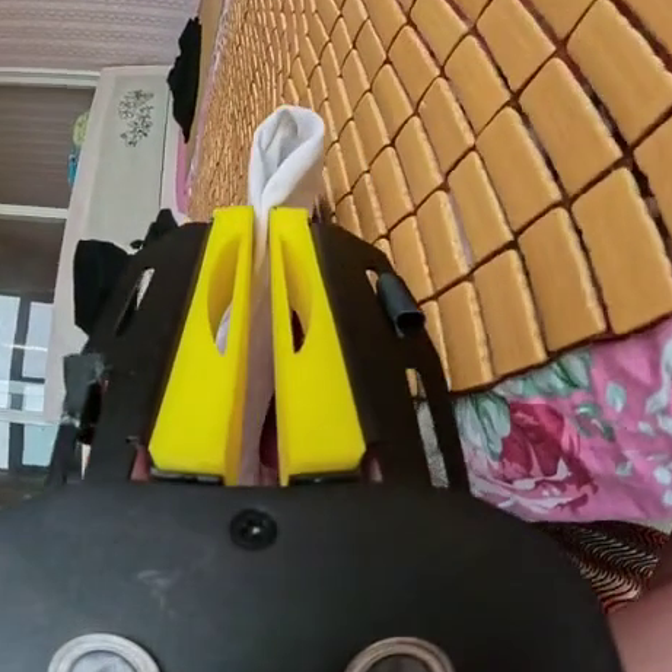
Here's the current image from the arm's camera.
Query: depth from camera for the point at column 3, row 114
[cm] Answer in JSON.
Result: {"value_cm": 160.9}
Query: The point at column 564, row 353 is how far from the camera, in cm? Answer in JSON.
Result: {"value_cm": 12.5}
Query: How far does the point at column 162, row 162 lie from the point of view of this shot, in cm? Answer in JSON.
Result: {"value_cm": 174.5}
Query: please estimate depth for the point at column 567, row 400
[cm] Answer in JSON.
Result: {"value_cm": 12.7}
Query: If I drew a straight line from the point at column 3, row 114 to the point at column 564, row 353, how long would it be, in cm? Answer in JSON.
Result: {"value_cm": 277.2}
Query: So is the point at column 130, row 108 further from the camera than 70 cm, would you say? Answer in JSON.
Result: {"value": true}
